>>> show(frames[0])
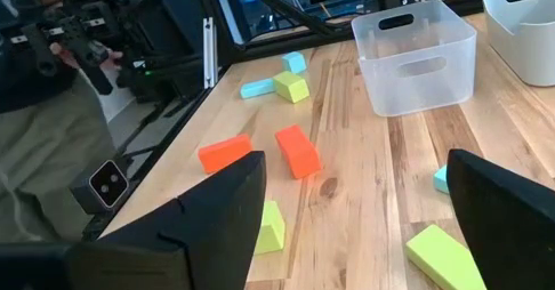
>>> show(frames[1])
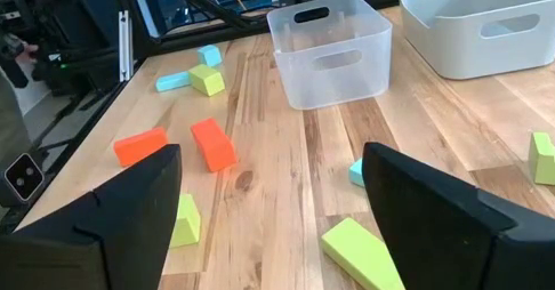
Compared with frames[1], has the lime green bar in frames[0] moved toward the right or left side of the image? right
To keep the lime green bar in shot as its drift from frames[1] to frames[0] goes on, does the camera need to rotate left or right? right
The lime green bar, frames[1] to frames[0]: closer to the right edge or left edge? right edge
